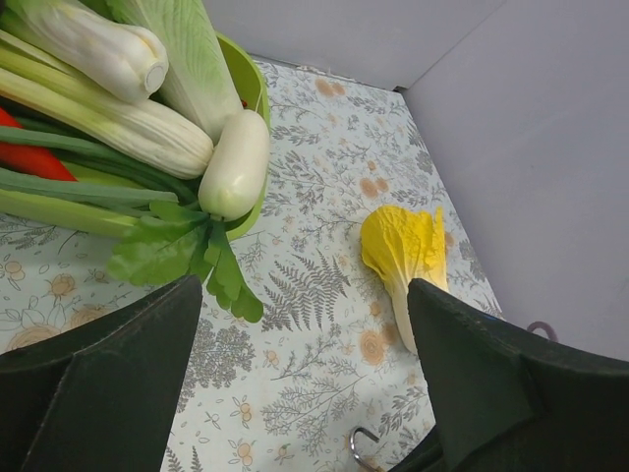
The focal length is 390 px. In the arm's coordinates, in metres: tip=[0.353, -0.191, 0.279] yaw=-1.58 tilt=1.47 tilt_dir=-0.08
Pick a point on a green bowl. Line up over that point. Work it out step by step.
Green bowl: at (49, 210)
Where the gripper would land: (128, 391)
Gap right in the image ≈ -0.101 m
Gap up in the image ≈ 0.105 m
Image right, in the arm's axes = (cos(yaw), sin(yaw)) = (cos(-1.58), sin(-1.58)) = (-0.009, -1.000)
Image up, in the arm's axes = (-sin(yaw), cos(yaw)) = (1.000, -0.009)
Move = gap right * image right + gap up * image up = -0.101 * (-0.009, -1.000) + 0.105 * (1.000, -0.009) = (0.106, 0.100) m
Goal = tip + move = (0.353, -0.191) + (0.106, 0.100) = (0.459, -0.091) m
Distance to move = sqrt(0.106^2 + 0.100^2) = 0.146 m
Lined up before moving (within 0.02 m)? 0.146 >= 0.02, so no
